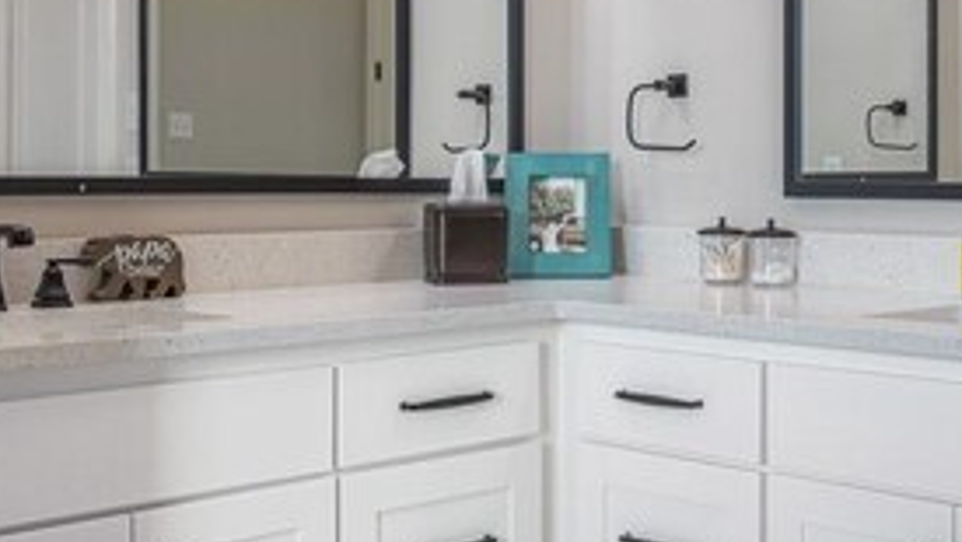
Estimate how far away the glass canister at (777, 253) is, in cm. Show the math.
Opposite edges: (768, 217), (768, 288)
Real size ~ 13.1 cm
Apparent size = 288 - 217 = 71 px
Focal length ~ 1400 px
Distance from the camera = focal length * real size / apparent size = 1400 * 13.1 / 71 = 258.3 cm
